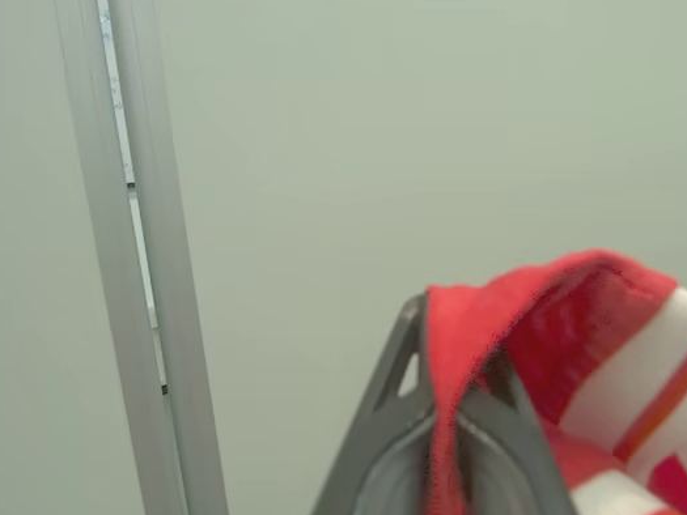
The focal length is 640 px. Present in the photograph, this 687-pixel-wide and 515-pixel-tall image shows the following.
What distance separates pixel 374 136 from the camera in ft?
1.859

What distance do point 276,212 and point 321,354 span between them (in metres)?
0.129

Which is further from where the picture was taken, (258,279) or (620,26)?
(620,26)

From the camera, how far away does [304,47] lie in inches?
20.83

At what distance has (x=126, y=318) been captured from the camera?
1.552 ft

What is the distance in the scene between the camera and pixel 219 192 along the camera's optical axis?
50.1 cm

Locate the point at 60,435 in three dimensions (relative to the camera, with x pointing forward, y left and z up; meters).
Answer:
(0.453, 0.190, -0.122)

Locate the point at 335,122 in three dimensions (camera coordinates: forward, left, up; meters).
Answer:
(0.548, 0.005, 0.114)

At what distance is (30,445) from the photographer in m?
0.444

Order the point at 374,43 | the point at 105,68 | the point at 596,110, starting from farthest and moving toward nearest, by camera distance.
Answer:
the point at 596,110 > the point at 374,43 > the point at 105,68

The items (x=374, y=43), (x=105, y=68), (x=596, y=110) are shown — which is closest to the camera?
(x=105, y=68)

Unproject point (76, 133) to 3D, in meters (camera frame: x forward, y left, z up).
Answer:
(0.444, 0.173, 0.081)

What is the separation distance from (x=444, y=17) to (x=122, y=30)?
11.40 inches

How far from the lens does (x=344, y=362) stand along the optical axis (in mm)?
568

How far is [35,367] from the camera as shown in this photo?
17.48 inches

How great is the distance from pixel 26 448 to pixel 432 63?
448 mm

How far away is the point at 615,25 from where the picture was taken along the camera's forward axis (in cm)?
71.1

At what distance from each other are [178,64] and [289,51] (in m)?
0.091

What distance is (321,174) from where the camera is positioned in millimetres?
544

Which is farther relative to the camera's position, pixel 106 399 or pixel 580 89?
pixel 580 89

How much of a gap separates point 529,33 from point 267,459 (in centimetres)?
48.7

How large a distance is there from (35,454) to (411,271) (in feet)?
1.083

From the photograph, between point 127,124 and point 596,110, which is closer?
point 127,124
